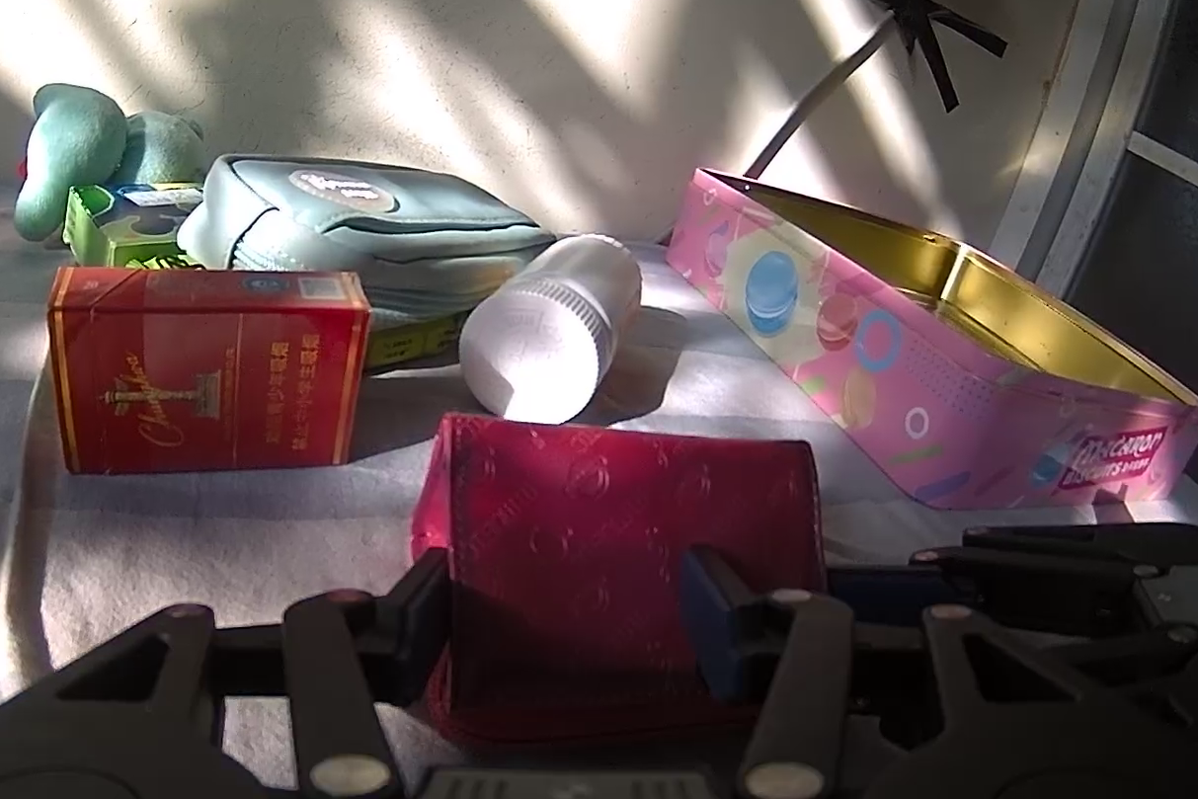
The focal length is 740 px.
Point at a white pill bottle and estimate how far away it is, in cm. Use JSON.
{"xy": [556, 332], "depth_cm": 24.7}
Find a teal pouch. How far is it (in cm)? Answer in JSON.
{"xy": [359, 233], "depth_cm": 23.3}
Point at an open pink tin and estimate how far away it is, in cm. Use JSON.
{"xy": [931, 361], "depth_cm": 28.5}
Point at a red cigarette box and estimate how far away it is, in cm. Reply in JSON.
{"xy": [205, 371], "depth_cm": 18.0}
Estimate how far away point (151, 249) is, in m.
0.255
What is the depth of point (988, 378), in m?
0.263
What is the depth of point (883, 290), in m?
0.314
